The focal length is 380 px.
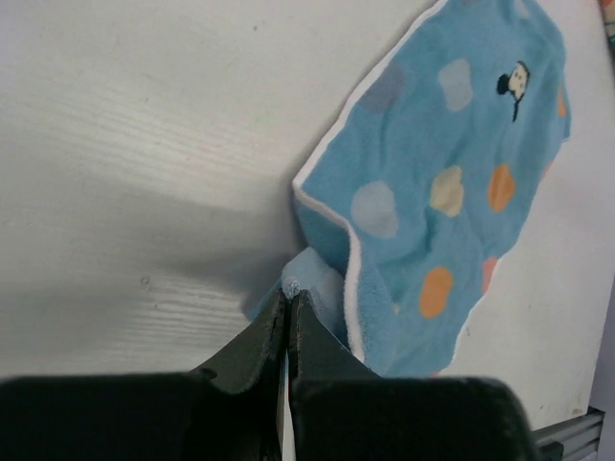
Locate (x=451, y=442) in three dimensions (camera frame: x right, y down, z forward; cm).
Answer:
(1.1, 1.7, 3.0)

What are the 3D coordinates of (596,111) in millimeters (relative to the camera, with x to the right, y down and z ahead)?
(383, -165, 502)

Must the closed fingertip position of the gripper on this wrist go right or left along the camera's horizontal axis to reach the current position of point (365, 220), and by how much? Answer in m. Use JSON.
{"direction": "right", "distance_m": 0.045}

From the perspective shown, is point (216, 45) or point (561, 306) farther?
point (561, 306)

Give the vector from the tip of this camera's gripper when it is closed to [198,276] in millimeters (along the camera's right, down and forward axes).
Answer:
(-53, -2, 49)

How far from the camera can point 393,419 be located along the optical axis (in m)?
0.03

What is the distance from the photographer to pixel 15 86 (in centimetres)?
14.5

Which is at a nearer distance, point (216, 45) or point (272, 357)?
point (272, 357)

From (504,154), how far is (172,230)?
32.5 cm

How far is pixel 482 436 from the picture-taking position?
30mm

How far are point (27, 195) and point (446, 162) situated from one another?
0.28 meters

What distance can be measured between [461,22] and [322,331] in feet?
1.02

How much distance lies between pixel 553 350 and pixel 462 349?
23.7 cm

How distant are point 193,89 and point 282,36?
0.06 metres

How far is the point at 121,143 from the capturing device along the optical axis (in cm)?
16.9

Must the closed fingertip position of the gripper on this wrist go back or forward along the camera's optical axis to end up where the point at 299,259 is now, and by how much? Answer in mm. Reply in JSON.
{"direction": "forward", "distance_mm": 44}

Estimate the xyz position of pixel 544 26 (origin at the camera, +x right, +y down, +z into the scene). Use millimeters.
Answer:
(242, -218, 388)

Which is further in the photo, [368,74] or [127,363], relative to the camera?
[368,74]

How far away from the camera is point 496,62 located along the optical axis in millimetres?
341

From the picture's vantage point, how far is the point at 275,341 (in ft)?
0.31

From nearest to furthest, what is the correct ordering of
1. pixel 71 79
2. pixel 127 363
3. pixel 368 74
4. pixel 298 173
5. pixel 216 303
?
pixel 71 79
pixel 127 363
pixel 216 303
pixel 298 173
pixel 368 74

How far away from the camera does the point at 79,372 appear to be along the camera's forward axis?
0.17 meters

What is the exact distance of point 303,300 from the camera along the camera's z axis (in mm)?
130

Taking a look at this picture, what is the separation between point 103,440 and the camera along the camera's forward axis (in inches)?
1.17

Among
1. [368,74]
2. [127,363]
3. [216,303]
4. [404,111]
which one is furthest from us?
[404,111]

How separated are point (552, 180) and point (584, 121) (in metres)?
0.12

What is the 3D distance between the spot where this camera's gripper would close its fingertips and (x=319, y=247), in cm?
6.5
